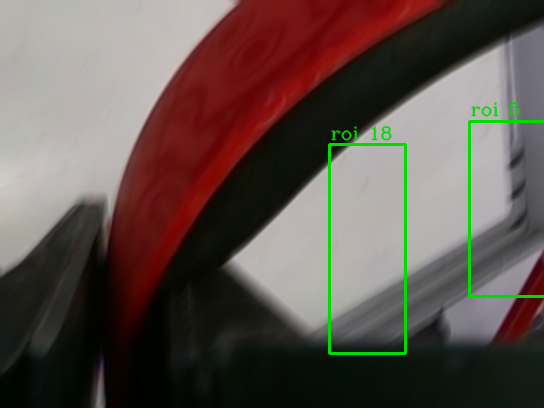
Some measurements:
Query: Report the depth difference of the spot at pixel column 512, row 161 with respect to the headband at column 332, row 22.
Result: 623 mm
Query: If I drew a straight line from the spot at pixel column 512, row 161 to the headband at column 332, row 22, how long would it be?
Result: 657 mm
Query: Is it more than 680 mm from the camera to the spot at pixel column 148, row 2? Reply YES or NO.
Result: NO
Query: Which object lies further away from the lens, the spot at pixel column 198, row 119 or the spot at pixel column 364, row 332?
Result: the spot at pixel column 364, row 332
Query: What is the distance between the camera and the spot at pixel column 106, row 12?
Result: 378 mm
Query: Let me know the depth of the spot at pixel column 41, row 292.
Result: 94 mm
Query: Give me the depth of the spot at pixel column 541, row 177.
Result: 734 mm
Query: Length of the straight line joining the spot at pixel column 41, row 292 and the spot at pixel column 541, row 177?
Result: 697 mm
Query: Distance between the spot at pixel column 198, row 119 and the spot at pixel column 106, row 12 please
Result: 302 mm
